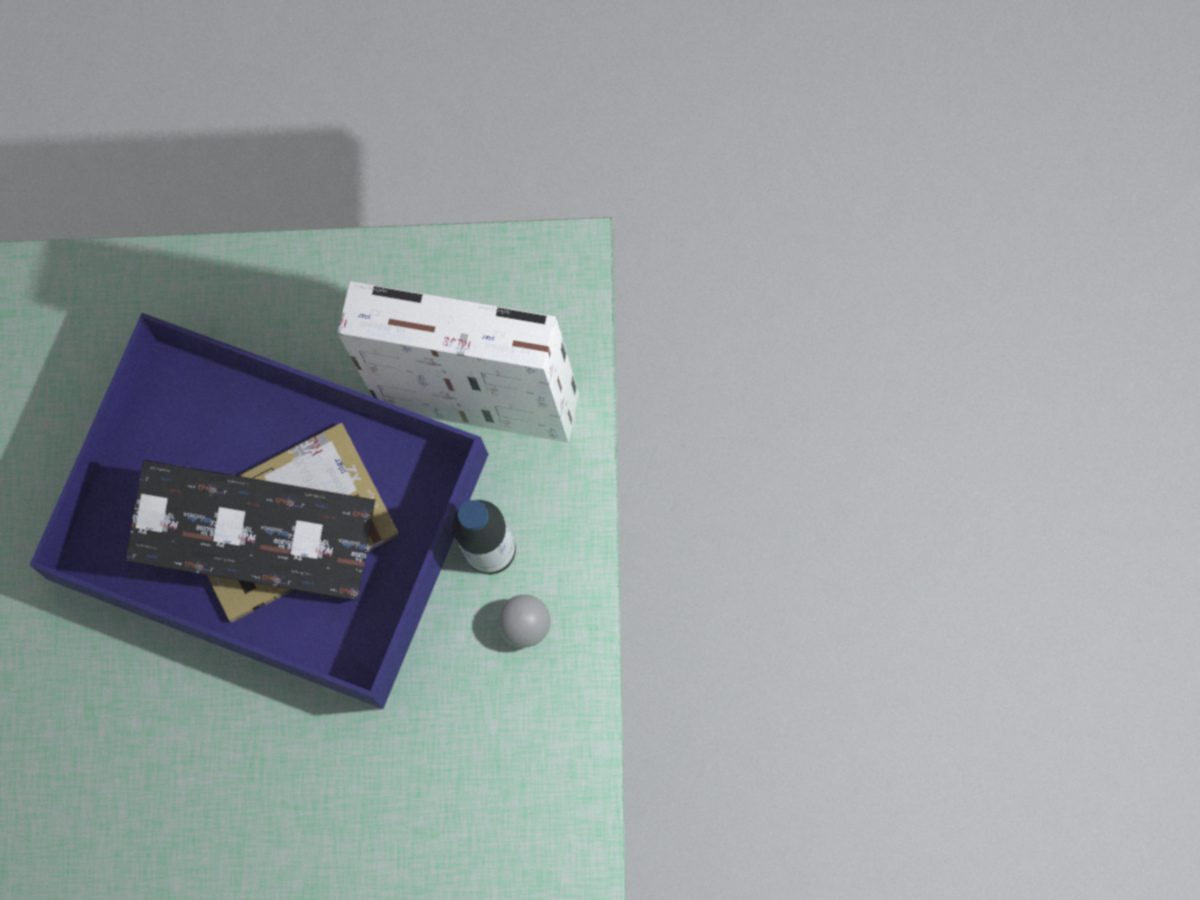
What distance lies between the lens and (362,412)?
325.3 cm

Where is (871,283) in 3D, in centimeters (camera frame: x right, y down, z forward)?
(36.1, -22.1, 394.7)

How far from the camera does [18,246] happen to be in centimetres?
333.5

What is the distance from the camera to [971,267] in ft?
12.93

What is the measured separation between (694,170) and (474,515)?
1.09 meters

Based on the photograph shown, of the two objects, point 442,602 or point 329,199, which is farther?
point 329,199

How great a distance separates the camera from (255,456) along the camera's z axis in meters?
3.25

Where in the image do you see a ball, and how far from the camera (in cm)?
[524, 621], 312.6 cm

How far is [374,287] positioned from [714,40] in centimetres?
119.9

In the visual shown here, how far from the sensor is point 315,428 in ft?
10.67

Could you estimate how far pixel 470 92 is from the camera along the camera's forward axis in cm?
405.8

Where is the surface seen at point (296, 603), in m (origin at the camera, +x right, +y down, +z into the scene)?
(-0.327, 0.165, 3.204)

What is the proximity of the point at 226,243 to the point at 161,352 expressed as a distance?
0.14m

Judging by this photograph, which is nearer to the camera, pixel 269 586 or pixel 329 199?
pixel 269 586

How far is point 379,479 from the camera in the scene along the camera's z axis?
3.23m

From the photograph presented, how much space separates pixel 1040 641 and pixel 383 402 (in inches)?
41.67

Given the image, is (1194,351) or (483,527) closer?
(483,527)

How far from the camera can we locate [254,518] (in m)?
3.16
